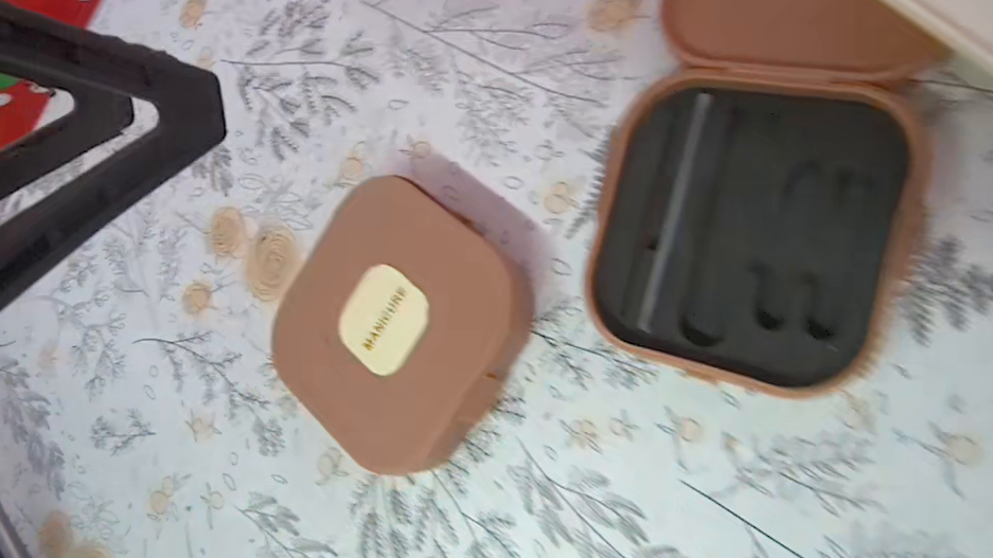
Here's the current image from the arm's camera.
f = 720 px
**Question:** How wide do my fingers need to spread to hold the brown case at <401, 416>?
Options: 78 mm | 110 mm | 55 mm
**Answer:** 110 mm

